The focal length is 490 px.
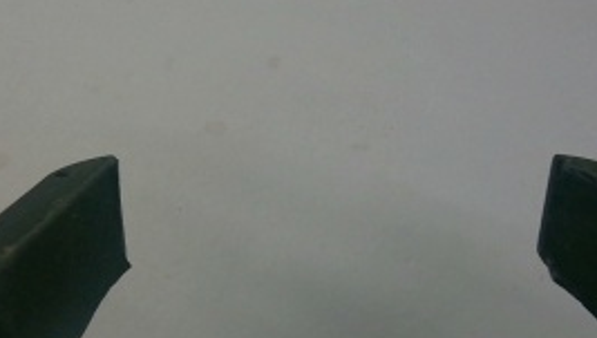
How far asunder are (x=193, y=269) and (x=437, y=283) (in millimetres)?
79

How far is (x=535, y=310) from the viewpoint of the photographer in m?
0.152

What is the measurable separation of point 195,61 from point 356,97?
0.075m

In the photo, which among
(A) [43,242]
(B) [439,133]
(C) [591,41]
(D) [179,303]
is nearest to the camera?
(A) [43,242]

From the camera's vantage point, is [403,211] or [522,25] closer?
[403,211]

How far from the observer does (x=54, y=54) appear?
0.226m

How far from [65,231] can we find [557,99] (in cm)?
19.2

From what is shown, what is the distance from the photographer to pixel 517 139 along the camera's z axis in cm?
18.8

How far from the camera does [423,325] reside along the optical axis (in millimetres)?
150

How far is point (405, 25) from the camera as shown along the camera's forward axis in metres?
0.227

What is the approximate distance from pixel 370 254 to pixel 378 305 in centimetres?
1.7

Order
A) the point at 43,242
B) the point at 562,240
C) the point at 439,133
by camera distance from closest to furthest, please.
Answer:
the point at 43,242 → the point at 562,240 → the point at 439,133

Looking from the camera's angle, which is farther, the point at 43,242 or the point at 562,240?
the point at 562,240

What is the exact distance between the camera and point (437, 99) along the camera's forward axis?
0.200 m

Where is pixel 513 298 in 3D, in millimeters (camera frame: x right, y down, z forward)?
(67, 40, 154)

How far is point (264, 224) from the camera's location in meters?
0.171

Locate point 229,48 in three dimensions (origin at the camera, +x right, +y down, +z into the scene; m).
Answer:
(-0.032, -0.056, 0.223)

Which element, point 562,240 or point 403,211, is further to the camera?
point 403,211

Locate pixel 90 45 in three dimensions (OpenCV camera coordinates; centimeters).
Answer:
(-10.0, -5.9, 22.8)

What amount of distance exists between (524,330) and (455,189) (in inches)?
2.00

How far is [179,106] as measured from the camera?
0.203 metres

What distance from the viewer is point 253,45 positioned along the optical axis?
8.78 inches

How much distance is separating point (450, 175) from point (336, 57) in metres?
0.075
